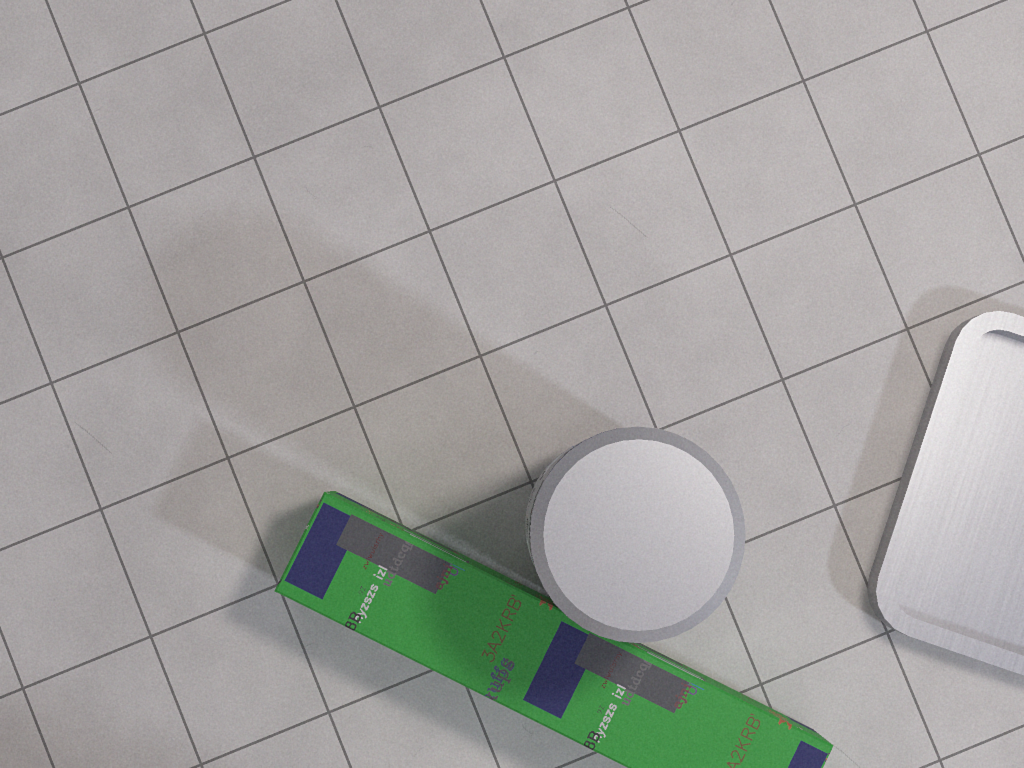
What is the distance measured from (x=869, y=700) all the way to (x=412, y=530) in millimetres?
181

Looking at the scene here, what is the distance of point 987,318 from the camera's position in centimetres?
65.2

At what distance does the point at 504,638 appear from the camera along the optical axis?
2.024 ft

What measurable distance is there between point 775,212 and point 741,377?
0.064 metres

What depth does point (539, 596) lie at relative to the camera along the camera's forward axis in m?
0.634

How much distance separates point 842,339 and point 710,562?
158mm

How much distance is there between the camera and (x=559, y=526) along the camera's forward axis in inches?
21.31

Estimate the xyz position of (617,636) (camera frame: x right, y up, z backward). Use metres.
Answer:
(0.032, -0.077, -0.542)

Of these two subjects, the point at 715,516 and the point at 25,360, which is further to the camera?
the point at 25,360

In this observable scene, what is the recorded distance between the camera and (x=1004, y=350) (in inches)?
26.16

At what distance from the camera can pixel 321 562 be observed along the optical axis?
61.8 cm

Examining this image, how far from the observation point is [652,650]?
649 millimetres

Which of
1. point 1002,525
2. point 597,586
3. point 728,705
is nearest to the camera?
point 597,586

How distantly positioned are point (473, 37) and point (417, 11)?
0.077 ft

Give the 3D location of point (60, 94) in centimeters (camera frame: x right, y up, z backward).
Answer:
(-17.0, 10.9, -67.1)

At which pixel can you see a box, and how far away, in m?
(530, 650), 0.617 m

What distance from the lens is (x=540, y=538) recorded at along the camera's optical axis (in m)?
0.542

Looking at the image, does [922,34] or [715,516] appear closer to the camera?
[715,516]
